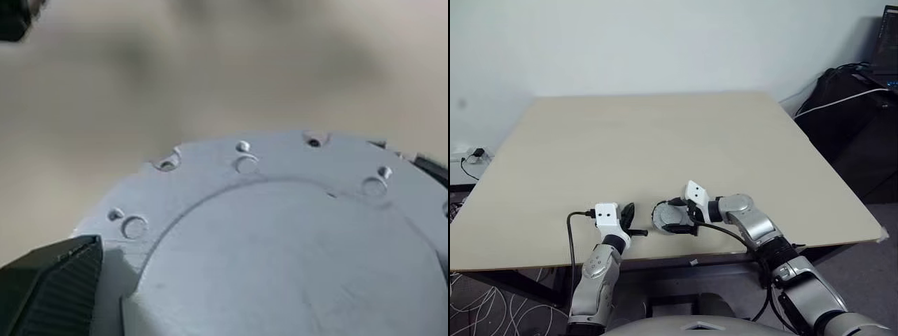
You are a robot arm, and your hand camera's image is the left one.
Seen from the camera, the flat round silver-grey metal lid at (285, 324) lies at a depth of 0.087 meters.
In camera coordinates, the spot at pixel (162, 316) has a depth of 0.089 meters.
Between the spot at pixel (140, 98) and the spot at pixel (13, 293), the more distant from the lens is the spot at pixel (140, 98).
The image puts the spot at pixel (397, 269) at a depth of 0.093 meters.
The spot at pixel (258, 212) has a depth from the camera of 0.099 meters.
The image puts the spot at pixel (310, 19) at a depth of 0.207 meters.
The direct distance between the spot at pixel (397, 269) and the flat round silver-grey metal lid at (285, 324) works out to 0.023 meters.
